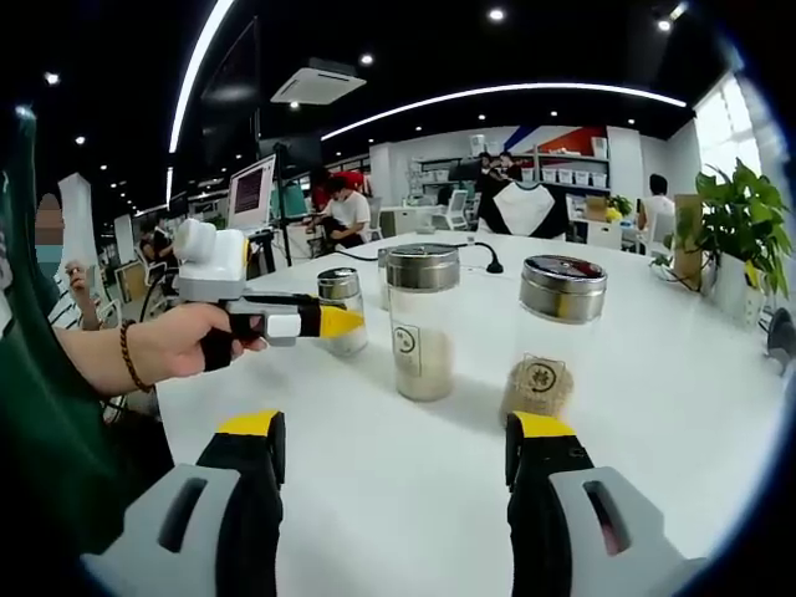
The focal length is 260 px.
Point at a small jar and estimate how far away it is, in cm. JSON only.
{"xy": [421, 270], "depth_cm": 16.9}
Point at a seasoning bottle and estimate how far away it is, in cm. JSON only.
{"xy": [562, 289], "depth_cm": 11.1}
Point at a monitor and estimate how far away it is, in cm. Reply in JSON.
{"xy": [253, 183], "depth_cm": 74.8}
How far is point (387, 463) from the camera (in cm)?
15.1
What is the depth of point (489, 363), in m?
0.25
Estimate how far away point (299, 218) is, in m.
1.84
